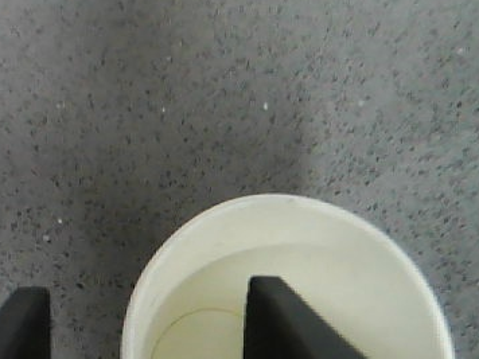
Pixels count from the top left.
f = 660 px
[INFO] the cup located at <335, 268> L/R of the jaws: Right
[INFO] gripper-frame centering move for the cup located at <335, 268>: Right: 0.06 m, down: 0.04 m
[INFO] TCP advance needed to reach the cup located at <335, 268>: 0.08 m
